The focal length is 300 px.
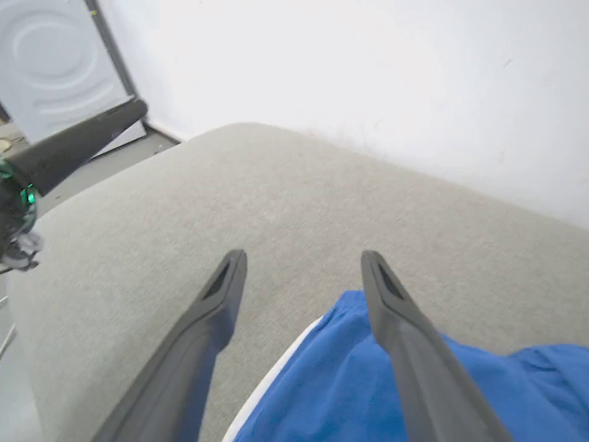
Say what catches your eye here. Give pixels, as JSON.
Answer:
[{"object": "garment", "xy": [527, 393]}]

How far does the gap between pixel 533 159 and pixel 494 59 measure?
0.152 metres

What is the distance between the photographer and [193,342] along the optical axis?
7.3 centimetres

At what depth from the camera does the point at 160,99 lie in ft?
4.873

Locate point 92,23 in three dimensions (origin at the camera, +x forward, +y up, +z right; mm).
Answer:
(1328, 878, -895)

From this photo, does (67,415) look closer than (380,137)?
Yes

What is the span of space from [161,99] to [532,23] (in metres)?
1.496

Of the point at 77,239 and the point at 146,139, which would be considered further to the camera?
the point at 146,139

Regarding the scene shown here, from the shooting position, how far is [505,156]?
44.7 centimetres

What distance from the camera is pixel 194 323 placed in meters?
0.078

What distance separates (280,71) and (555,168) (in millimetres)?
585

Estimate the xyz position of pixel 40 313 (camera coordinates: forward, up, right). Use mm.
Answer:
(307, -94, -257)

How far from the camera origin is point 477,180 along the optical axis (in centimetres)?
50.0

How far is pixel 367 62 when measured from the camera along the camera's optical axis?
536 mm

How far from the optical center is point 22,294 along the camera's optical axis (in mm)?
337

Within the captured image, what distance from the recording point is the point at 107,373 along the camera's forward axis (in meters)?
0.244

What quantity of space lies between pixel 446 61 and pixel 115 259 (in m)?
0.512

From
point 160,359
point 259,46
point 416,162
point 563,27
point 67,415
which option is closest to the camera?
point 160,359
